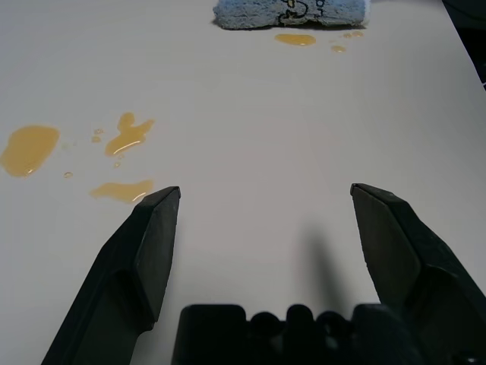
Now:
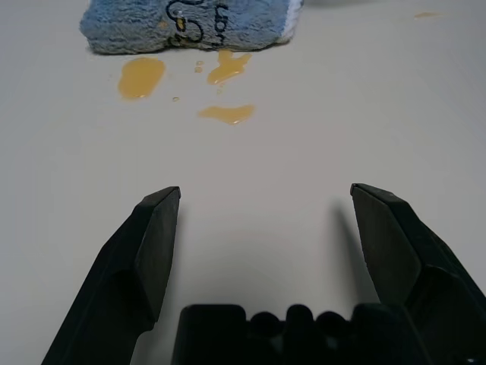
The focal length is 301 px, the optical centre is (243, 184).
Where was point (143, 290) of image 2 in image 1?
on the gripper
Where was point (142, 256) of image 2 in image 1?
on the gripper
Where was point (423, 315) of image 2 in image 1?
on the gripper
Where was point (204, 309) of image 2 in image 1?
on the gripper
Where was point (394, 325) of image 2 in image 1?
on the gripper
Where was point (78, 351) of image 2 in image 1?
on the gripper
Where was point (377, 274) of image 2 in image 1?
on the gripper
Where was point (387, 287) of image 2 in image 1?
on the gripper
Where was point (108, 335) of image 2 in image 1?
on the gripper
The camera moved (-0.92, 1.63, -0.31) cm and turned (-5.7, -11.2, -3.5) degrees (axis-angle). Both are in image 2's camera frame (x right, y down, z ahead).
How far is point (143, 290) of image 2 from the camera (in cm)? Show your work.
In image 1: it moves with the camera, so can't triangulate
Depth by eye ≈ 8.0 cm
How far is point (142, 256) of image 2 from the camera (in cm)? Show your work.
In image 1: it moves with the camera, so can't triangulate
Depth by eye ≈ 8.1 cm
